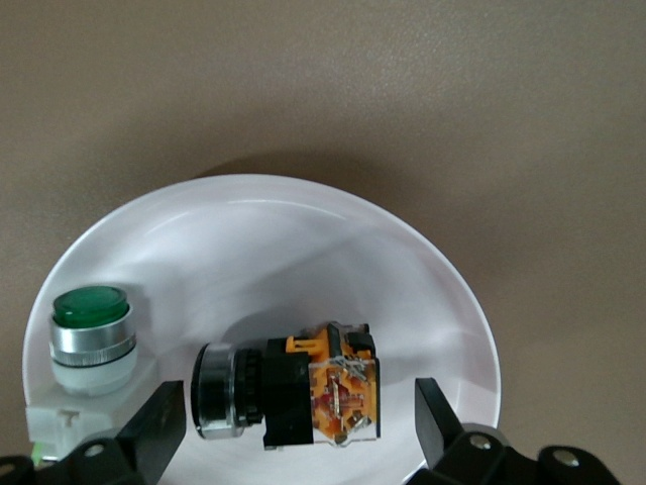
Does a tool sliding straight from the orange switch at (288, 397) to the green button at (92, 338) move toward the image's left edge?
yes
In the image, which direction should the orange switch at (288, 397) be nudged to increase its distance from the green button at (92, 338), left or right?
right
